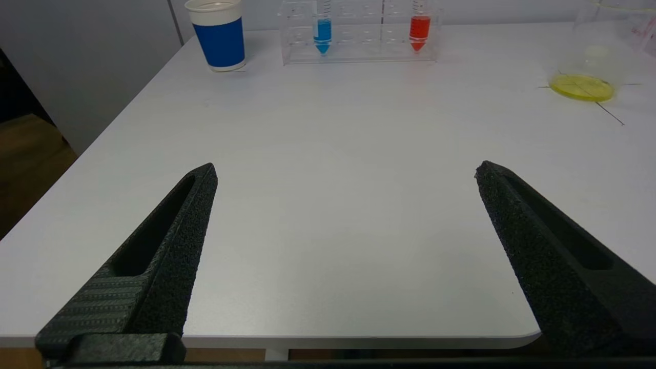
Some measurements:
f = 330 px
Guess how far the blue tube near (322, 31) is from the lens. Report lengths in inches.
Roughly 19.2 in

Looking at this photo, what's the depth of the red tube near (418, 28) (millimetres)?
Roughly 478 mm

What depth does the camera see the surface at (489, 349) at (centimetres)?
Roughly 20.7 cm

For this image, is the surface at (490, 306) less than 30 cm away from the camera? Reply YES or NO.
YES

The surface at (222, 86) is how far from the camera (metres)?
Roughly 0.467 m

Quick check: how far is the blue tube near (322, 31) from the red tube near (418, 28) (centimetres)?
Roughly 14.1 cm

